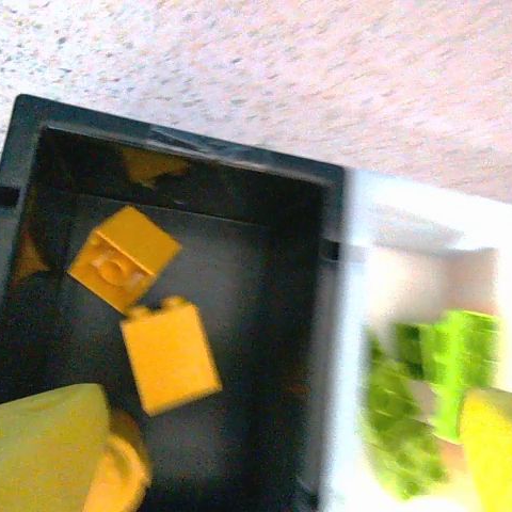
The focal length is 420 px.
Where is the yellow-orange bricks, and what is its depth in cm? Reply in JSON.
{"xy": [170, 355], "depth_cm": 17.5}
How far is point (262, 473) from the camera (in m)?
0.18
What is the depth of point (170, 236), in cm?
21.3
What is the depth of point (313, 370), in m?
0.15
